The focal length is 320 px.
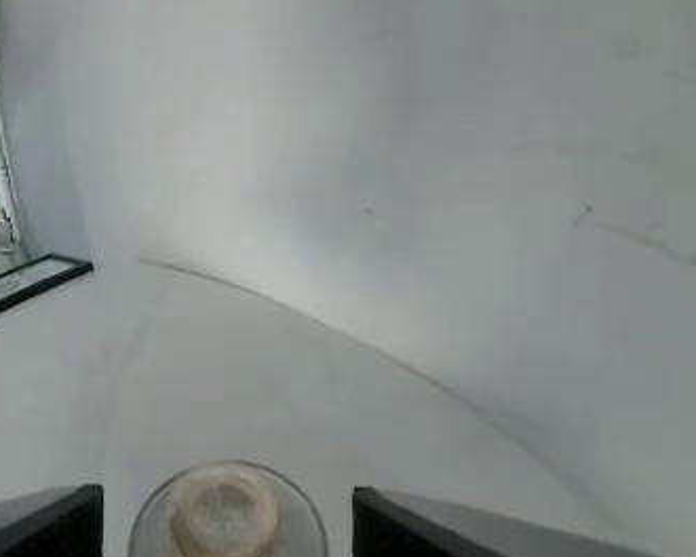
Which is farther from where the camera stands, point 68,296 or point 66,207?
point 66,207

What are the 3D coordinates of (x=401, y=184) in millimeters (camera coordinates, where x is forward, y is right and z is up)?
(266, 44, 74)

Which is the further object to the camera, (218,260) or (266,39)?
(218,260)

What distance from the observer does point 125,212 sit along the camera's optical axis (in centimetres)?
56.6

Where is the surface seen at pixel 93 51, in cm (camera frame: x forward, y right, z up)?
(46.4, -46.7, 51.0)

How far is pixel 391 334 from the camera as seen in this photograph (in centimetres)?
30.6

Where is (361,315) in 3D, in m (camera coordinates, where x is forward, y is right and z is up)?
(0.320, 0.014, -0.035)

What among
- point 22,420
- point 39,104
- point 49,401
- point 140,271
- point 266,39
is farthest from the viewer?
point 39,104

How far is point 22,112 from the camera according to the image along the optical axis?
0.996m

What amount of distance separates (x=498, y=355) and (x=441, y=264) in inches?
3.24

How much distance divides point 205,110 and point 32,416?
390mm

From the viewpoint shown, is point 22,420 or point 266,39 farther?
point 266,39

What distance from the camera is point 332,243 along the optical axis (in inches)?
12.49

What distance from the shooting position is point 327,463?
7.40 inches

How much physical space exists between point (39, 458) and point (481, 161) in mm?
369

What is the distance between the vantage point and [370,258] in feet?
0.980

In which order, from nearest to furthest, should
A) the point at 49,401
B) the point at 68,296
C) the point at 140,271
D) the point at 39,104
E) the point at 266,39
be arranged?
the point at 49,401 < the point at 266,39 < the point at 68,296 < the point at 140,271 < the point at 39,104

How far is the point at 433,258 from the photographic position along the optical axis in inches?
10.55

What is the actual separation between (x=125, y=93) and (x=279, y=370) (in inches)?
21.76

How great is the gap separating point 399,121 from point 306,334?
0.208 m

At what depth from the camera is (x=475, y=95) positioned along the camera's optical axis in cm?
21.9

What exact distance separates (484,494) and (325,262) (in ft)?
0.774

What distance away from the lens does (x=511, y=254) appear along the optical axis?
235 millimetres
